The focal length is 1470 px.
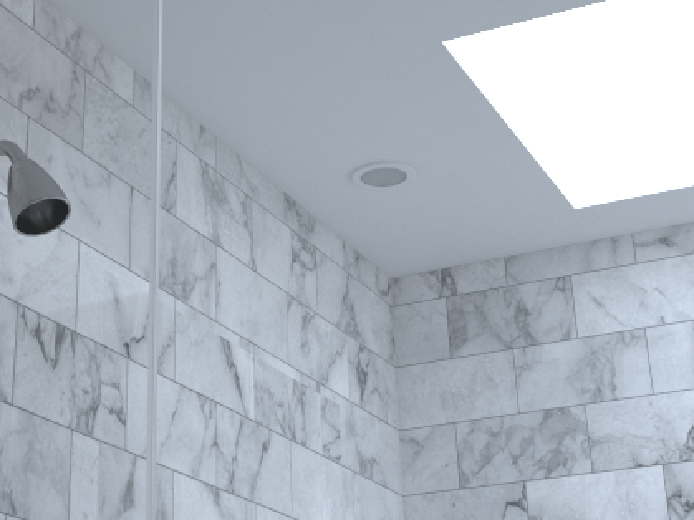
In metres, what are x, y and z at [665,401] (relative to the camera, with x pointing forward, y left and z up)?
(5.74, -1.21, -0.54)

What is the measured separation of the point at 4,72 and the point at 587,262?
2.50 meters

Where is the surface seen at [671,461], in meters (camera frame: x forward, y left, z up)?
(5.60, -1.20, -0.74)

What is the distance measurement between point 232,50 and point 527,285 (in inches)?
62.0

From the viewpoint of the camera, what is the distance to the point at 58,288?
17.3 ft

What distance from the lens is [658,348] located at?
5861 millimetres

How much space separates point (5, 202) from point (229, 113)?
1.06 metres

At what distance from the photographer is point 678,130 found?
6.10 metres

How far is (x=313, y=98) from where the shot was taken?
5.90 m

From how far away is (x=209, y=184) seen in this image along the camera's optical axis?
5888 mm

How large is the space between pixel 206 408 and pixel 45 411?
2.07 ft

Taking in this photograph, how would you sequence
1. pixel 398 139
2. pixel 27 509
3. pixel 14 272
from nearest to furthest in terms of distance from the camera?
pixel 27 509, pixel 14 272, pixel 398 139

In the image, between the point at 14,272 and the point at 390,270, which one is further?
the point at 390,270

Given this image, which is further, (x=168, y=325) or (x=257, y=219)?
(x=257, y=219)

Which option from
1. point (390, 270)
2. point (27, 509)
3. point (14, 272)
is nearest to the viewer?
point (27, 509)

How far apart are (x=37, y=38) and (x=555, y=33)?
11.5ft

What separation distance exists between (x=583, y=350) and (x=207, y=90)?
6.03 ft

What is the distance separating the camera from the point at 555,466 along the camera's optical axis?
226 inches

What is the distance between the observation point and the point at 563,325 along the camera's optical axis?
6052 mm

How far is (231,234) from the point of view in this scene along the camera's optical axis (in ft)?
19.2

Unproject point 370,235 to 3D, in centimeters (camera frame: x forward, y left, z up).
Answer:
(626, -10, 10)

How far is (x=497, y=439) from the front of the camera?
588 centimetres

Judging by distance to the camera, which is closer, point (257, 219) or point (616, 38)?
point (616, 38)
